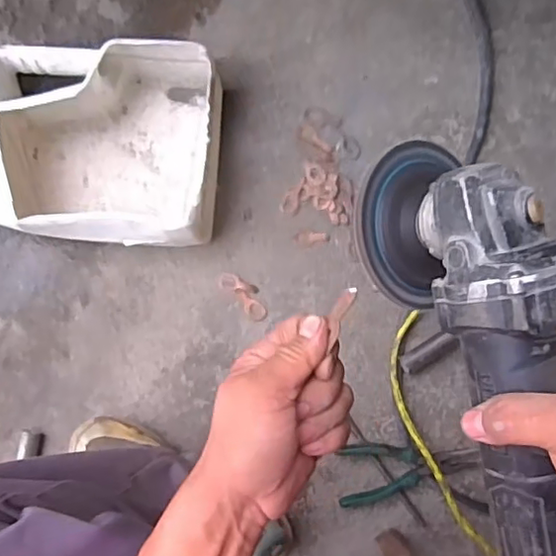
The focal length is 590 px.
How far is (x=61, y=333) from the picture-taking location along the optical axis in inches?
30.07

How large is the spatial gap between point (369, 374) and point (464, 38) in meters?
0.418

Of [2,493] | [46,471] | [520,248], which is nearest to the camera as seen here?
[520,248]

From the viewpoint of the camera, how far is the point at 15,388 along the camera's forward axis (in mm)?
753

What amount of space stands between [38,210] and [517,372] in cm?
63.4

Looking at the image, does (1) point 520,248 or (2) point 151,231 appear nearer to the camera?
(1) point 520,248

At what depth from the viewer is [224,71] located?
78.9 cm

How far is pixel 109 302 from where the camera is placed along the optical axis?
2.511ft

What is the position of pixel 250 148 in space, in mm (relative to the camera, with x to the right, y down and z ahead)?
(-30, -145, 768)

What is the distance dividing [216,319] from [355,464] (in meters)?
0.257

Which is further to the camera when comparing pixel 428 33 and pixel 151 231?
pixel 428 33

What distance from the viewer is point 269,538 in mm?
602

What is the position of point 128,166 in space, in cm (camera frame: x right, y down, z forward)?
(-18.1, -12.5, 78.5)

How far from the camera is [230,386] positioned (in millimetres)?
318

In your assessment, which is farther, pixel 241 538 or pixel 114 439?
pixel 114 439

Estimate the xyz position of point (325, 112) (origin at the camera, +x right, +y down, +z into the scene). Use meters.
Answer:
(0.062, -0.190, 0.772)

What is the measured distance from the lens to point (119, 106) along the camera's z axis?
2.569 feet

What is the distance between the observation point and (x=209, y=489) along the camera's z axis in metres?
0.310

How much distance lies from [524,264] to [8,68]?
0.659 meters

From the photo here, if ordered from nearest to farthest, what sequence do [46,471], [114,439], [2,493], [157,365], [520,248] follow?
[520,248] → [2,493] → [46,471] → [114,439] → [157,365]

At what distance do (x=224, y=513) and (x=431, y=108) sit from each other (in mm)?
602

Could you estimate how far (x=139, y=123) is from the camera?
78.7 cm

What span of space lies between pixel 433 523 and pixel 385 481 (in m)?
0.086
